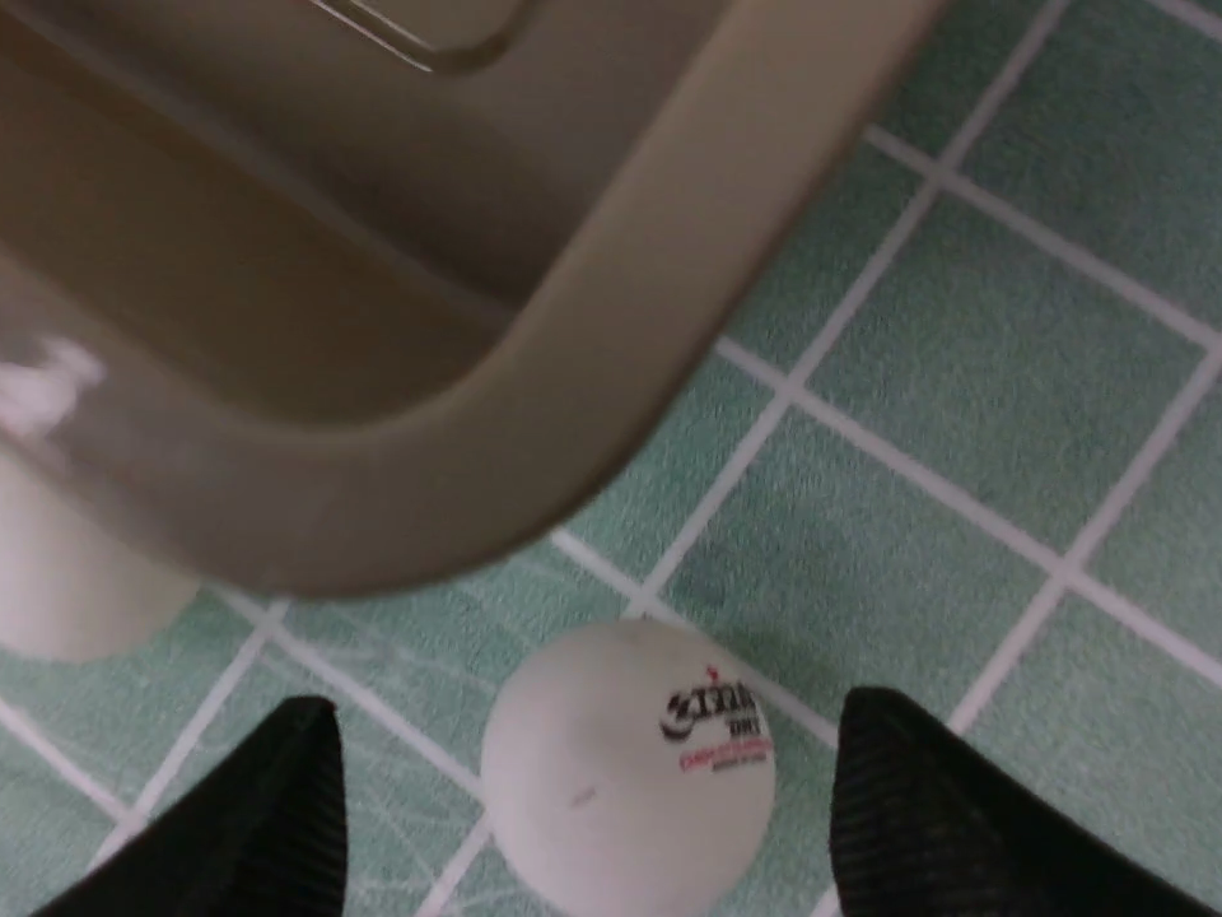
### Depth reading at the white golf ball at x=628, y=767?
I'd estimate 12.8cm.

